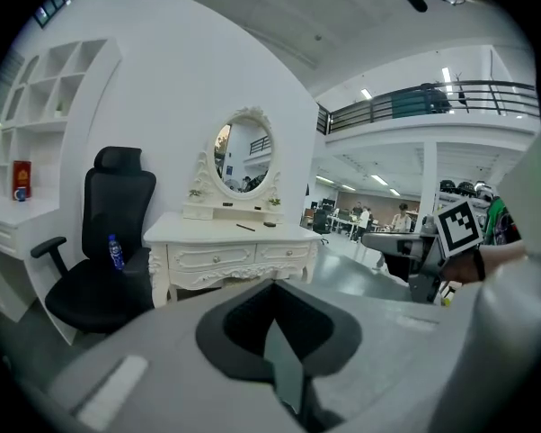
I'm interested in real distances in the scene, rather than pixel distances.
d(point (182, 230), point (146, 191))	0.433 meters.
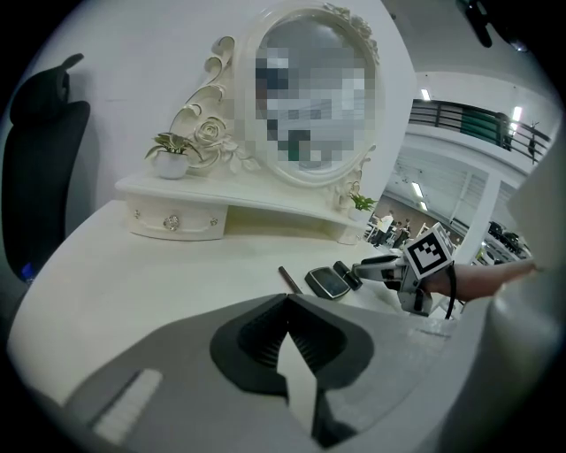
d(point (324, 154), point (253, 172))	0.265 meters.
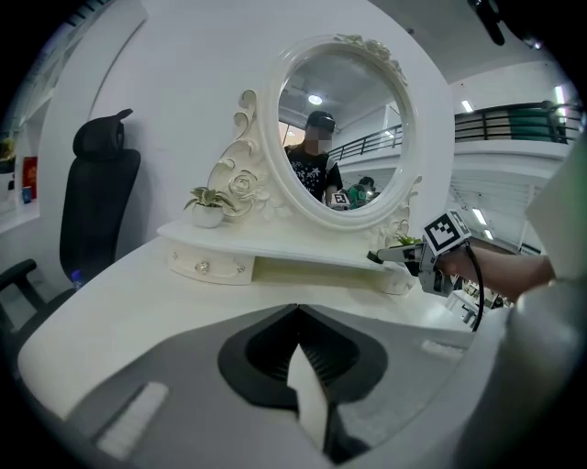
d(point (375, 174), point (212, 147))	4.386 meters.
